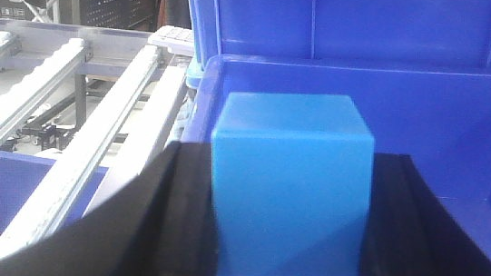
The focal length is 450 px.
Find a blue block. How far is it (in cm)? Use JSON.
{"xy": [293, 157], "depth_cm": 9.4}
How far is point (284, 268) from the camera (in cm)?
10.4
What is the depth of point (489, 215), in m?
0.498
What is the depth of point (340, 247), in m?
0.100
